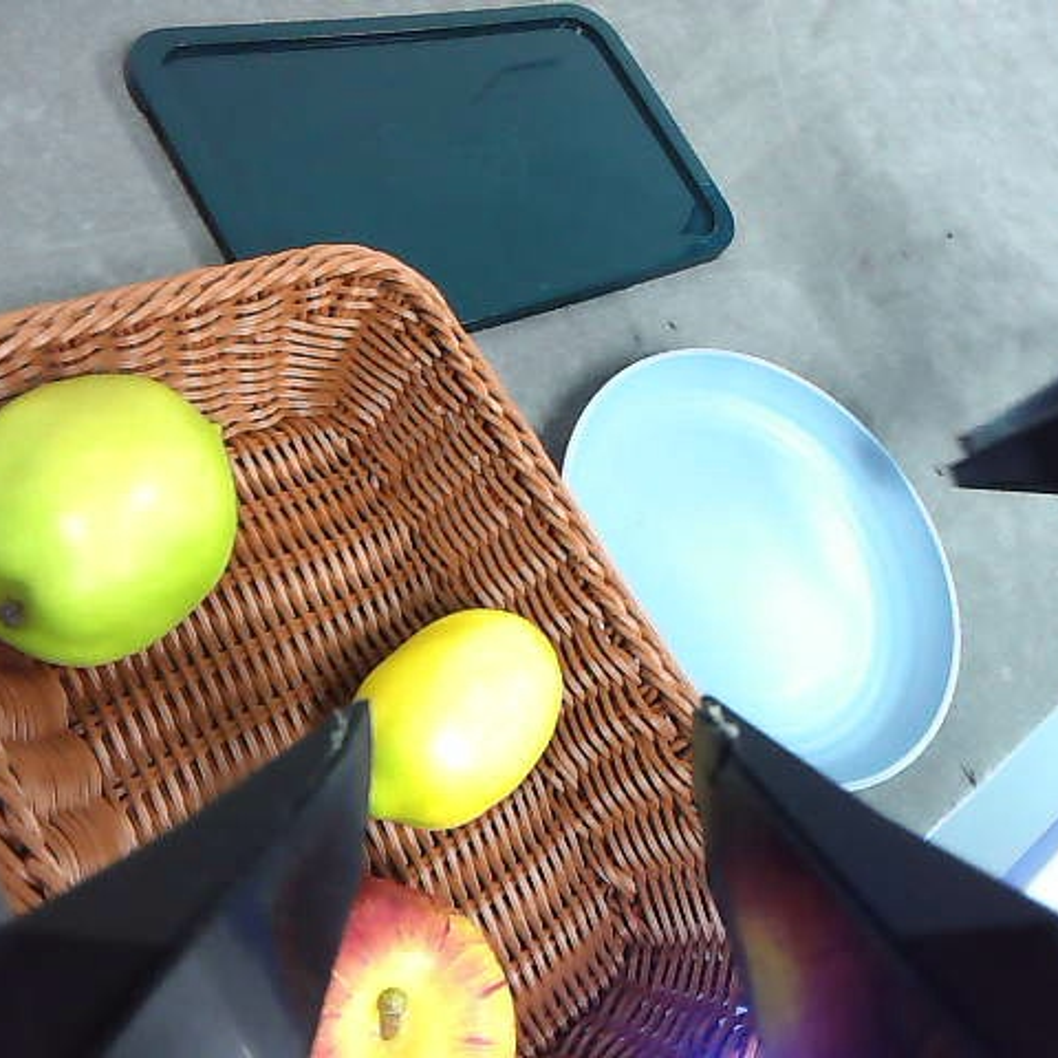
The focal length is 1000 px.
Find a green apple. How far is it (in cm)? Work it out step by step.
Location: (87, 516)
Edges: (25, 650), (159, 382)
Size in pixels = sqrt((159 - 25)^2 + (650 - 382)^2) = 300 px
Real size: about 7.9 cm
Depth = focal length * real size / size in pixels = 1000 * 7.9 / 300 = 26.3 cm
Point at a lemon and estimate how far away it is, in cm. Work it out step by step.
Location: (457, 717)
Edges: (452, 613), (475, 819)
Size in pixels = sqrt((475 - 452)^2 + (819 - 613)^2) = 207 px
Real size: about 6.1 cm
Depth = focal length * real size / size in pixels = 1000 * 6.1 / 207 = 29.5 cm
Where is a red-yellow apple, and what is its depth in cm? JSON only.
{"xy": [415, 992], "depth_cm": 23.9}
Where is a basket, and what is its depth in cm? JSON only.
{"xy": [543, 532], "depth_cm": 33.9}
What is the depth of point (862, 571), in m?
0.48
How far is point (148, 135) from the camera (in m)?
0.40
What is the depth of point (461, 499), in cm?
35.4
